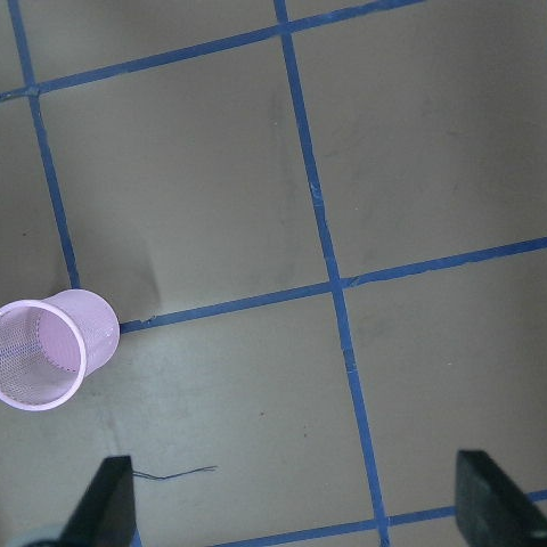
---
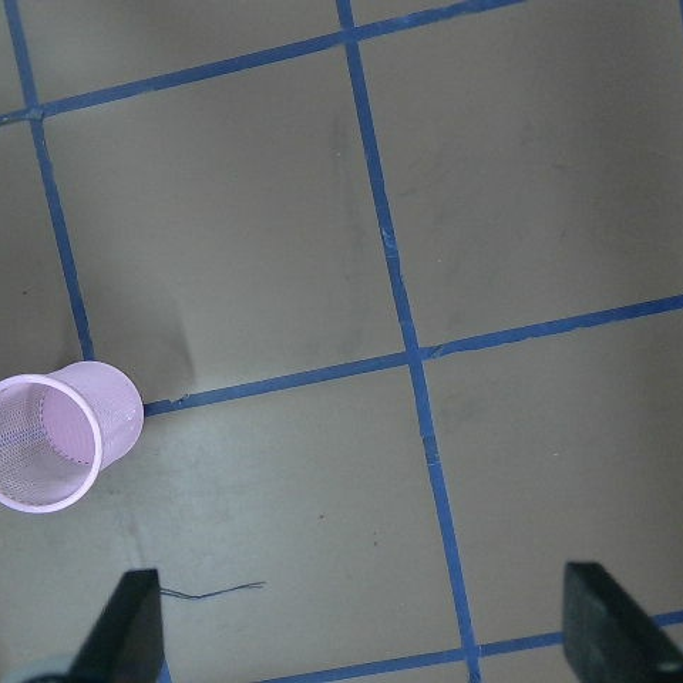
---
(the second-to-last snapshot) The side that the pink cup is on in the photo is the left.
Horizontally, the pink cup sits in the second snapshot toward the left.
